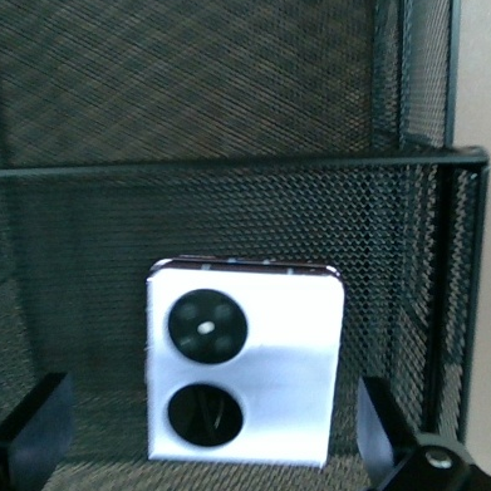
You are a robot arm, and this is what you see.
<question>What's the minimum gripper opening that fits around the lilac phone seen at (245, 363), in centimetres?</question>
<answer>about 7.6 centimetres</answer>
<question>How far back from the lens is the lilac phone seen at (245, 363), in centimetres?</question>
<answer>about 19.3 centimetres</answer>
